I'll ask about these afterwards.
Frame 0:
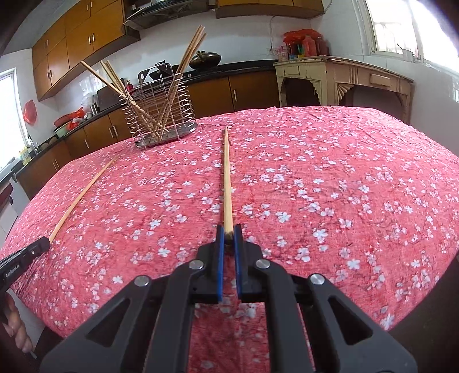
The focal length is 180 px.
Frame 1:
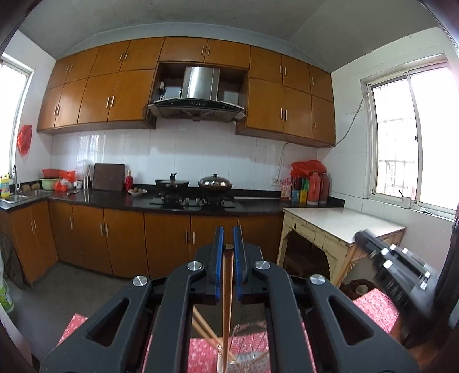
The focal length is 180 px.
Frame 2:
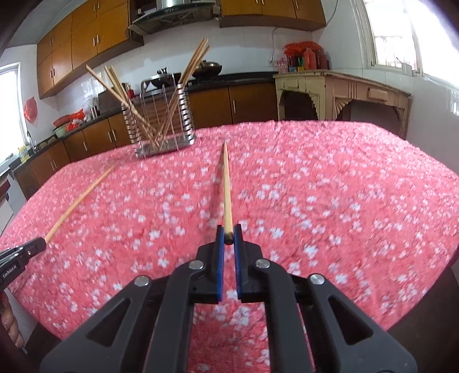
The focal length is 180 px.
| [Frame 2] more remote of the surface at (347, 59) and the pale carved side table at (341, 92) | the surface at (347, 59) |
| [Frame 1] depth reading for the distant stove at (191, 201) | 152.3 cm |
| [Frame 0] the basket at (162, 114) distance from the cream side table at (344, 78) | 77.6 cm |
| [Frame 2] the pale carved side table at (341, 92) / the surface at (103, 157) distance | 96.3 cm |
